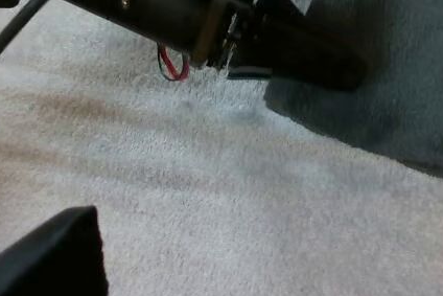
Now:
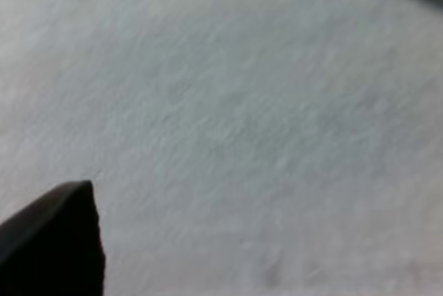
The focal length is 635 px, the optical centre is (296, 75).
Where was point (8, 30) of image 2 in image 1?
out of view
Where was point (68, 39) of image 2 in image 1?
out of view
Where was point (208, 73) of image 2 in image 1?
out of view
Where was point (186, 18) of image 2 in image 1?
out of view
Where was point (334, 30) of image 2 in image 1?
out of view
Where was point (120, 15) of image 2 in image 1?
out of view
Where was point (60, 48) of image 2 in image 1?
out of view
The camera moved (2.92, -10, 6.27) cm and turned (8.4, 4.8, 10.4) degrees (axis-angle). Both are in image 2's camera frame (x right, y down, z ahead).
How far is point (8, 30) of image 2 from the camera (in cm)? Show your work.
Match in image 1: out of view, so can't triangulate
Estimated depth ≈ 53.7 cm
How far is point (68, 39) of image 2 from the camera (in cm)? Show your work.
Match in image 1: out of view, so can't triangulate
Estimated depth ≈ 49.8 cm
